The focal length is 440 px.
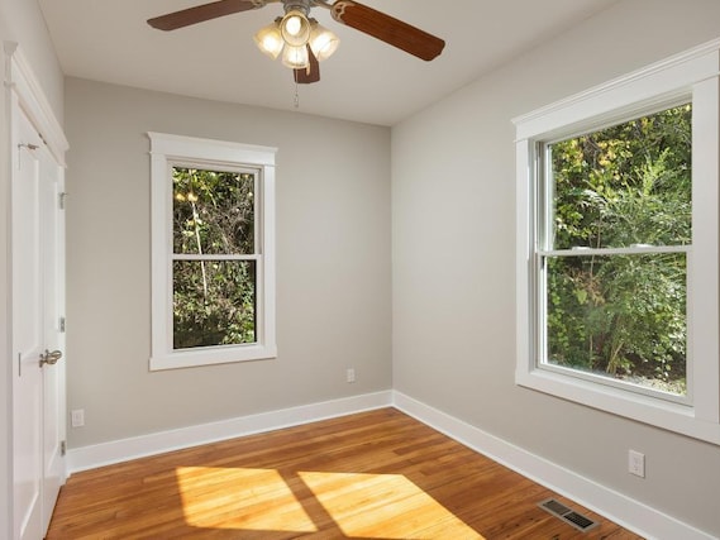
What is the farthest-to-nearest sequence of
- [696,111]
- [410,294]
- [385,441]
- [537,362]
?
1. [410,294]
2. [385,441]
3. [537,362]
4. [696,111]

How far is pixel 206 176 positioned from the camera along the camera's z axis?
3.56 m

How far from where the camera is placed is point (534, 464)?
9.31ft

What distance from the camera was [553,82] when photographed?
2.70 m

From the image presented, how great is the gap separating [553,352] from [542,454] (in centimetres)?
65

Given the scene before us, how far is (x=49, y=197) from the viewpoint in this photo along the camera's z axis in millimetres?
2461

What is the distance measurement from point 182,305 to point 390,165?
234 cm

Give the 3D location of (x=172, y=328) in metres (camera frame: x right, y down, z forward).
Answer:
(-1.48, 0.46, 3.41)

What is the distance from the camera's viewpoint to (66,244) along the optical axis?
2990 millimetres

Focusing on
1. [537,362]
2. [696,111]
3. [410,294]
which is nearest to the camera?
[696,111]

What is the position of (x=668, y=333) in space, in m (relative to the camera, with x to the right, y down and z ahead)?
(1.57, 0.32, 2.26)

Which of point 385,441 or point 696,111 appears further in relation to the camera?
point 385,441

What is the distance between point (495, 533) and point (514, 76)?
2772 mm

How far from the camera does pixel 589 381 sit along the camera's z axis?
2.62 metres

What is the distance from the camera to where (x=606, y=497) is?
242 cm

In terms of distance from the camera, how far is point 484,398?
3260mm

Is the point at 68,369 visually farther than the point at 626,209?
Yes

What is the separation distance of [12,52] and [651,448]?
10.7 ft

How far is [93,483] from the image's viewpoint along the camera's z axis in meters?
2.80

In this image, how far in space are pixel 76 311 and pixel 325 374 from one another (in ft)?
6.74

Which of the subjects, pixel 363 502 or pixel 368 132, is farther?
pixel 368 132

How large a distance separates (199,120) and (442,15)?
6.66 ft

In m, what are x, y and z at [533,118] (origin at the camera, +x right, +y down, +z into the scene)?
(1.10, -0.97, 2.82)
